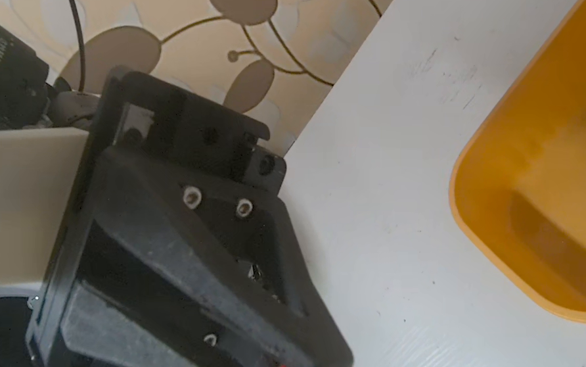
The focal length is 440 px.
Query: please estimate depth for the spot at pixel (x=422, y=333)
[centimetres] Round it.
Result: Approximately 40 centimetres.
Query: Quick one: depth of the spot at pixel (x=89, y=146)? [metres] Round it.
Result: About 0.15 metres.
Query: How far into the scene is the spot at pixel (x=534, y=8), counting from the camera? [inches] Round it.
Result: 17 inches.
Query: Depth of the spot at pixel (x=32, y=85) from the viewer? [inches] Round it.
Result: I'd estimate 8 inches.
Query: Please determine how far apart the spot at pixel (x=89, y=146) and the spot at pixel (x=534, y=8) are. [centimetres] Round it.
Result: About 44 centimetres.
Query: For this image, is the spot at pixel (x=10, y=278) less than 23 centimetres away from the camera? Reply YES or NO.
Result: YES
